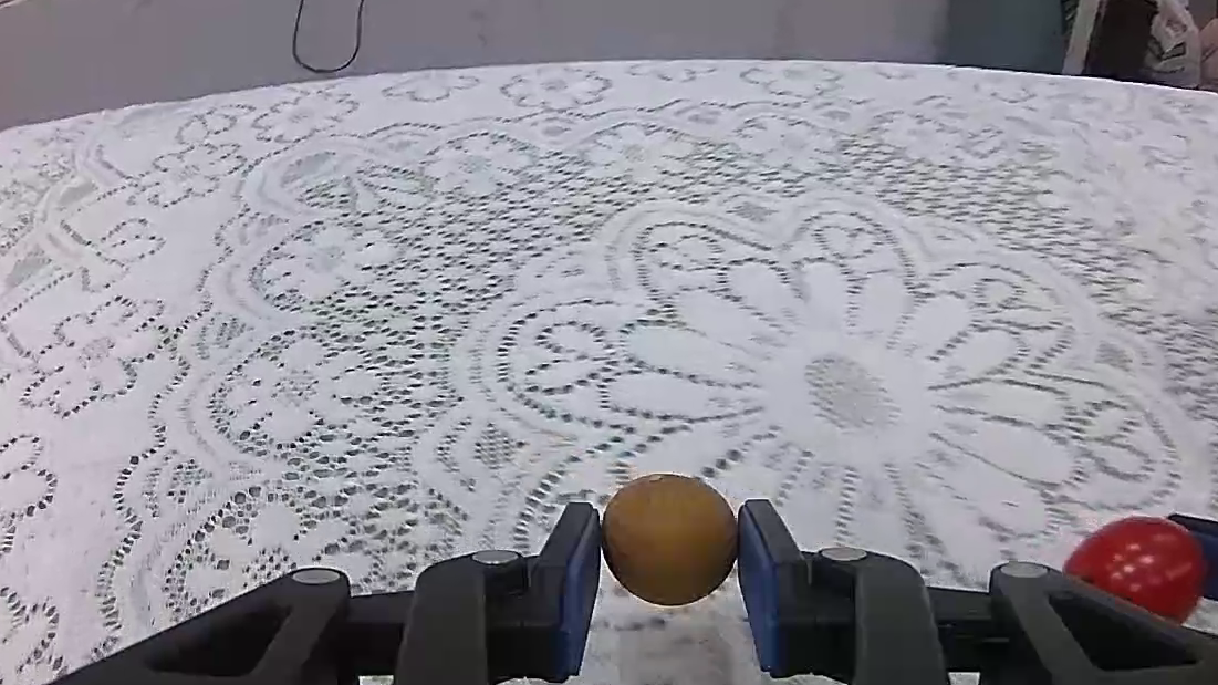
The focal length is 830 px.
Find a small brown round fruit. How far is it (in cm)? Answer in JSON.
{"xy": [669, 527], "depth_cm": 14.4}
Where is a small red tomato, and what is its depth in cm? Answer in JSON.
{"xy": [1148, 562], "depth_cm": 14.5}
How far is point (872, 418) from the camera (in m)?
0.25
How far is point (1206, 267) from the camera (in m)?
0.34
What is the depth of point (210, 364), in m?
0.26
